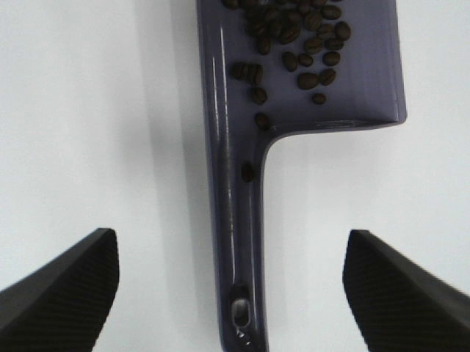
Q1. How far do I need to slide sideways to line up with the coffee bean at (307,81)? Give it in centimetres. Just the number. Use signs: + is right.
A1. 4.7

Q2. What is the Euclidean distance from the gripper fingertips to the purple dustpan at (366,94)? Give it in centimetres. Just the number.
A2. 15.4

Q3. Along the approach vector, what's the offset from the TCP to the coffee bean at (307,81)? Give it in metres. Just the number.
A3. 0.121

